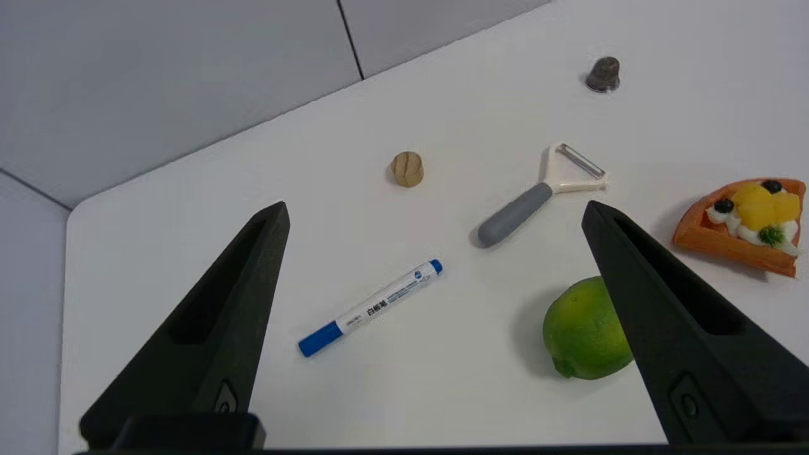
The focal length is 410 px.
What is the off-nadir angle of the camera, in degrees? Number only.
31
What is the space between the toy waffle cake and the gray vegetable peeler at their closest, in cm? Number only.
7.4
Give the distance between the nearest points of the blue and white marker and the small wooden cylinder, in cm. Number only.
9.4
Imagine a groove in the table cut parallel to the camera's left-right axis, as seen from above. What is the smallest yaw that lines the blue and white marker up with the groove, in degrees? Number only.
31
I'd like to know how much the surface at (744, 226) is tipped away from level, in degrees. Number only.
53
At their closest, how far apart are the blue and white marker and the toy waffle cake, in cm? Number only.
19.7
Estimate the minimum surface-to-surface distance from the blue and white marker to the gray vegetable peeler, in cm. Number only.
4.2
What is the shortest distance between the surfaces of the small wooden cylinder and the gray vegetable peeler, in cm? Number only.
8.9
